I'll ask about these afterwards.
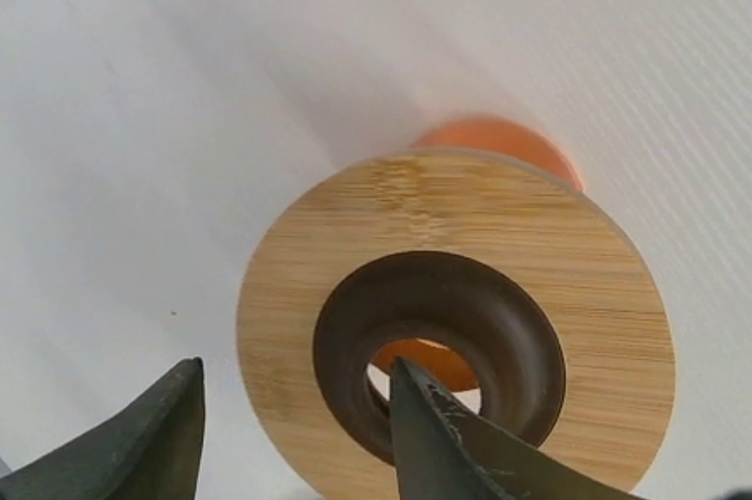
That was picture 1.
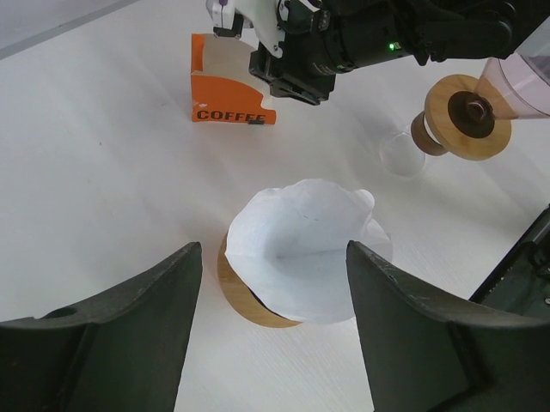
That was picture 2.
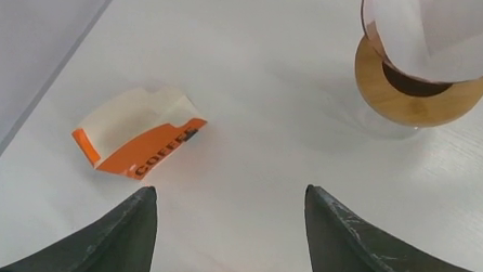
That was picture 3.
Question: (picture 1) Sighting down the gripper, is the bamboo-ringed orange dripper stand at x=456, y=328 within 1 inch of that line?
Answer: no

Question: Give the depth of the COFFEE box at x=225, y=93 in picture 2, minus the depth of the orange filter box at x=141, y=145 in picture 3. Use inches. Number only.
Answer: -2.9

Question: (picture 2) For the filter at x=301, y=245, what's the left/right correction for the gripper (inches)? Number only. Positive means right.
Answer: 0.8

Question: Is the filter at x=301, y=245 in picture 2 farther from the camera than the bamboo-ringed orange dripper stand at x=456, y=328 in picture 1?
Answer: yes

